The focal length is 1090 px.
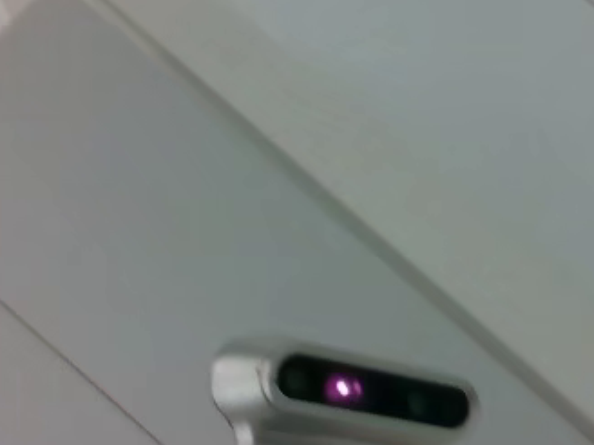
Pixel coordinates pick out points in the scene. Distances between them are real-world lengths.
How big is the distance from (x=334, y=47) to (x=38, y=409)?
701 mm

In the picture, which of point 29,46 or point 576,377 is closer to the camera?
point 576,377

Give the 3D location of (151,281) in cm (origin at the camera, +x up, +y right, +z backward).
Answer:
(-7.2, -17.6, -136.9)

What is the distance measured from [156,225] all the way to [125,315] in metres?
0.116

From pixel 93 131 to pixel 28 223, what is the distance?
137mm

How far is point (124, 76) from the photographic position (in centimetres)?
138.9

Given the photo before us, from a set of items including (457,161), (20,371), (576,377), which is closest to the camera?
(457,161)

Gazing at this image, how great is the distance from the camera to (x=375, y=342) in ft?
4.371

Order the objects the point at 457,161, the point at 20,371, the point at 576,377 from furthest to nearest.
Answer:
1. the point at 20,371
2. the point at 576,377
3. the point at 457,161

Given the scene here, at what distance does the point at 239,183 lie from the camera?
1364mm

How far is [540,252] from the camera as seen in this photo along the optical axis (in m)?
0.909

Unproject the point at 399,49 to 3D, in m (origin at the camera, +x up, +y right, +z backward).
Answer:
(0.125, 0.074, -0.790)

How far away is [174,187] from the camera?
137.3 cm

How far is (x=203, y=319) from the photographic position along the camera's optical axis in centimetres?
135.9

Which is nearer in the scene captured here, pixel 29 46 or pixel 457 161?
pixel 457 161

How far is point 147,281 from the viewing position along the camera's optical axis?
1.369 meters

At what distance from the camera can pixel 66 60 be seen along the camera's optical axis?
1399 mm

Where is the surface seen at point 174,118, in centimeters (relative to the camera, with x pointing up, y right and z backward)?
(12.8, -14.9, -137.9)

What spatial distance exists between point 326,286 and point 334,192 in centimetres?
11.7

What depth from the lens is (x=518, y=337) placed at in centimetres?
120.4

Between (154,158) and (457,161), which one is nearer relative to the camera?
(457,161)

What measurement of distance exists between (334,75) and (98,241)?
539 mm

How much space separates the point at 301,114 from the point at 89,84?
1.229 feet
